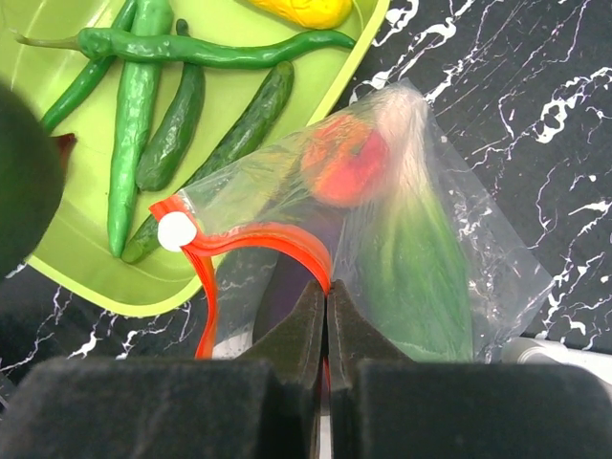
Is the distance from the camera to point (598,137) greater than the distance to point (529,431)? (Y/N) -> Y
